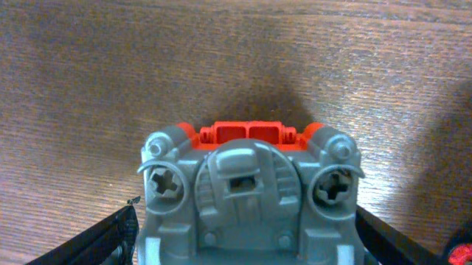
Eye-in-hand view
**Question:** vertical gripper-frame offset to the car at column 247, row 192? No need to be exact.
**Answer:** 27 mm up

**Question:** If I wanted my jaws lined up with the car at column 247, row 192, how far would I slide sideways? No need to be exact.
**Answer:** 4 mm to the right

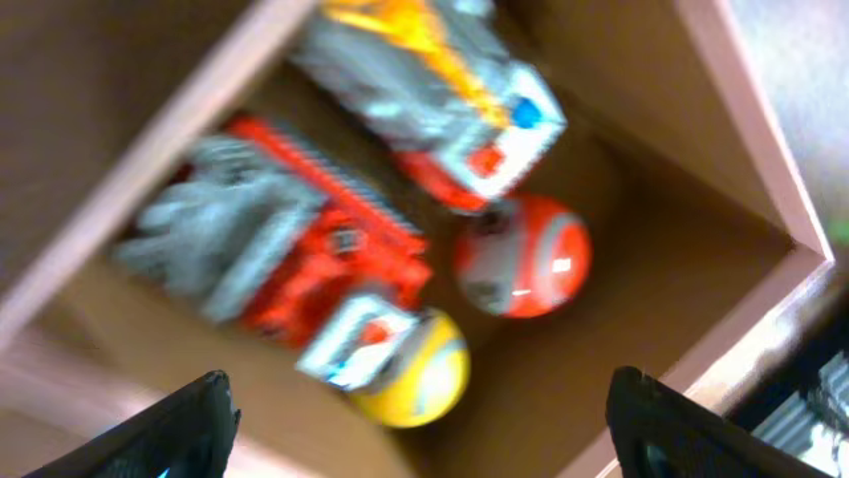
**Question:** vertical gripper-frame offset to the container at column 762, row 158? No need to be exact.
**Answer:** 34 mm up

**Question:** If I wanted my jaws lined up with the red ball at column 523, row 259, how far would I slide sideways? No need to be exact.
**Answer:** 41 mm to the right

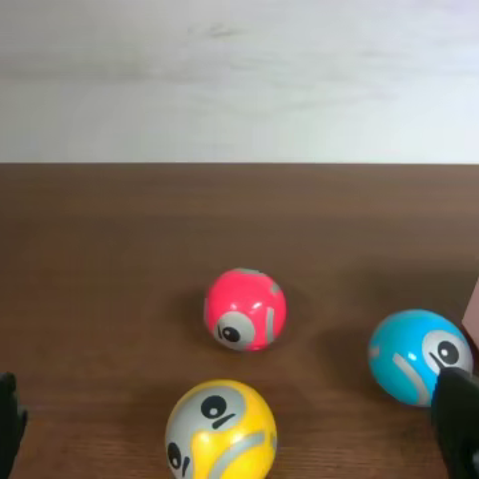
**Question:** vertical gripper-frame offset to the yellow ball at column 220, row 429? No need to be exact.
**Answer:** 97 mm down

**Question:** If I wanted my jaws lined up with the yellow ball at column 220, row 429, how far would I slide sideways? No need to be exact.
**Answer:** 5 mm to the left

